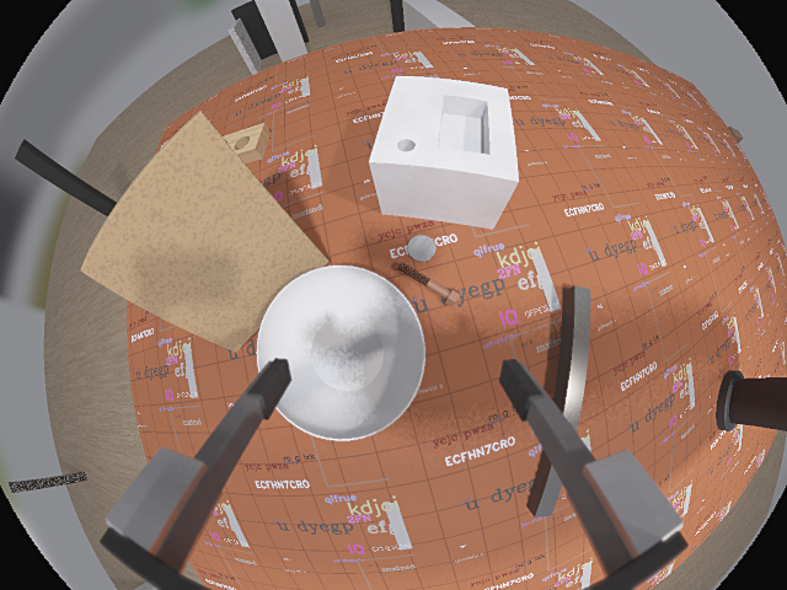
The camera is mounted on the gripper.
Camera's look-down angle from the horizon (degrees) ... 76
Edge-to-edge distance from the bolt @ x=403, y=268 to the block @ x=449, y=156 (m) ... 0.047
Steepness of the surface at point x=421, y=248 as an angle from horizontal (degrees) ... 0
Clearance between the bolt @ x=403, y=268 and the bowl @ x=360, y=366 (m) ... 0.030
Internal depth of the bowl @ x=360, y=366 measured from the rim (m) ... 0.035
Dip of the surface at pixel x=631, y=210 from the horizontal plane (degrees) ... 0
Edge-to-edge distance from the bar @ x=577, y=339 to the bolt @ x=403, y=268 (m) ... 0.098
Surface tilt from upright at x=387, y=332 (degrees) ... 56
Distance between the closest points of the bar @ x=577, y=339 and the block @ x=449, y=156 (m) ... 0.087
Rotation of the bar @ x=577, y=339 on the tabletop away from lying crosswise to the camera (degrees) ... 80
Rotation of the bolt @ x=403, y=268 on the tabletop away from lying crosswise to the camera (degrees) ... 34
